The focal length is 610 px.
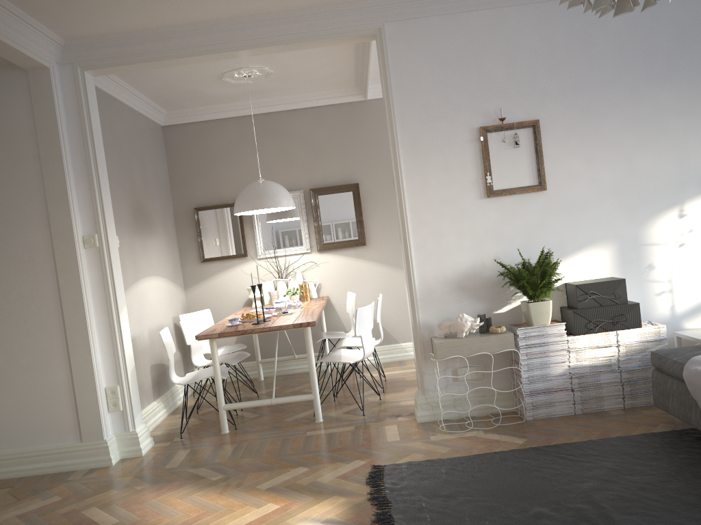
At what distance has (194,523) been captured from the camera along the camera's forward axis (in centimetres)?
295

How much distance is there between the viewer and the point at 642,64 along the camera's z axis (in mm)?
3993

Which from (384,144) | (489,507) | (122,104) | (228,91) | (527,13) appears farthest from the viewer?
(384,144)

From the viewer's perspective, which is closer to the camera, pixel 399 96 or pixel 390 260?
pixel 399 96

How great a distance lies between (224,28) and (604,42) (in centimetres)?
248

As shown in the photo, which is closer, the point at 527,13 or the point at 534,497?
the point at 534,497

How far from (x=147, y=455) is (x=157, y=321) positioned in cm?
147

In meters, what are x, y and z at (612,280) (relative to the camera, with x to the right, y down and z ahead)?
(1.66, 0.05, 3.86)

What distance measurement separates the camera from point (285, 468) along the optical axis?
3536mm

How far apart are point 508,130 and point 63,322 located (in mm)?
3192

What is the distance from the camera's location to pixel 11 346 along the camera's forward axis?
13.1 feet

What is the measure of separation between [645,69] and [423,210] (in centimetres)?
172

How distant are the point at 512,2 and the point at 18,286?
372 cm

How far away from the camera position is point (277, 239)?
6.19m

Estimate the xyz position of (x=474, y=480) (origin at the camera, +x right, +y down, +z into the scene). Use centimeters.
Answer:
(62, 104, 303)

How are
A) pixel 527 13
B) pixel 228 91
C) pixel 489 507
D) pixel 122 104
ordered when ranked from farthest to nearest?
pixel 228 91 → pixel 122 104 → pixel 527 13 → pixel 489 507

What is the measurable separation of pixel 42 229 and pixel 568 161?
3478mm

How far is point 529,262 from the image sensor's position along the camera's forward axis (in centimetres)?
393

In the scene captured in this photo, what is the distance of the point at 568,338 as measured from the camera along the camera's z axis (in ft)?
12.6

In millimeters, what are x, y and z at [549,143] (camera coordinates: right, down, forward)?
(1317, -850, 4021)

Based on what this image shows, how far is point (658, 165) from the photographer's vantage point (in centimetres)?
402

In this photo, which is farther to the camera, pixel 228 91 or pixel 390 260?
pixel 390 260

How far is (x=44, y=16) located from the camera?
139 inches
